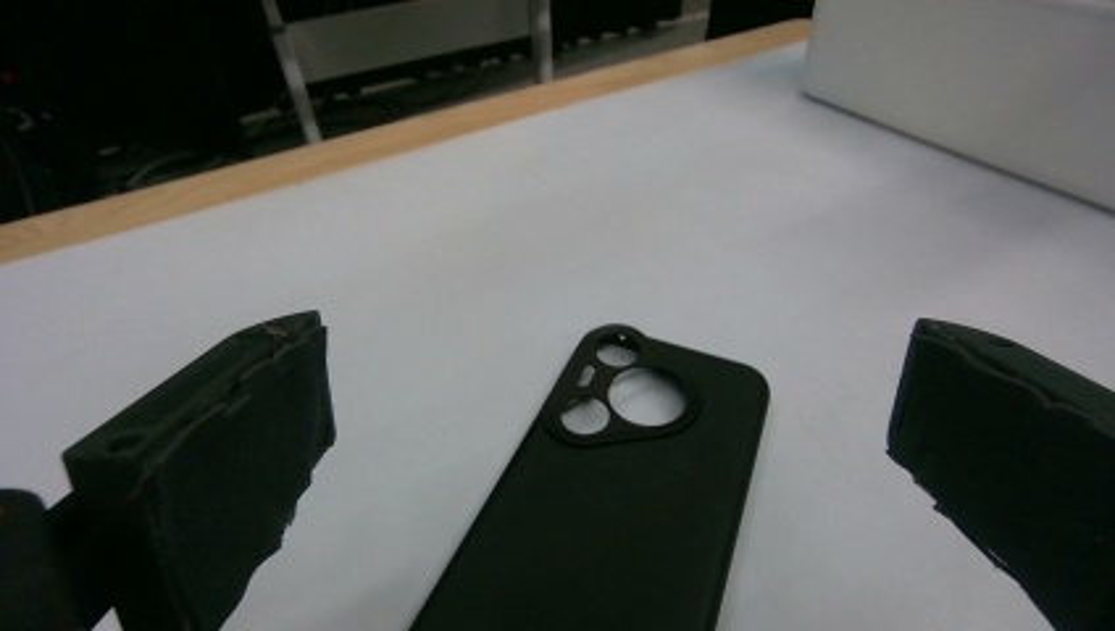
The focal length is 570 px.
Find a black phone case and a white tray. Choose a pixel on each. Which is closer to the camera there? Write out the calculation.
Black phone case: pixel (606, 514), depth ≈ 18.0 cm
White tray: pixel (971, 90), depth ≈ 34.0 cm
Depths: 18.0 < 34.0
Closer: black phone case
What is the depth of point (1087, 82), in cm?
29.6
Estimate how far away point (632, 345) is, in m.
0.237
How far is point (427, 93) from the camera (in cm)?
206.0
